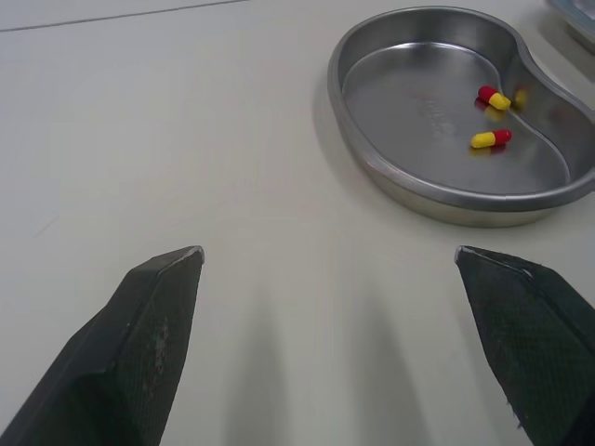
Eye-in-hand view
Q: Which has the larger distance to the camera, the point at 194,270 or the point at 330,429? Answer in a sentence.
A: It would be the point at 330,429.
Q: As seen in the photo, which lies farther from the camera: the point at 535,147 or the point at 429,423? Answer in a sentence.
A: My answer is the point at 535,147.
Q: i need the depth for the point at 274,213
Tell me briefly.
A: Approximately 0.173 meters.
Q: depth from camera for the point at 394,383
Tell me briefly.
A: Roughly 0.127 meters.
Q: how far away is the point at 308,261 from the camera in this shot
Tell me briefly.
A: About 0.157 meters.
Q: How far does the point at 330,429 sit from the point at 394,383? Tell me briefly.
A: Somewhere around 0.027 meters.
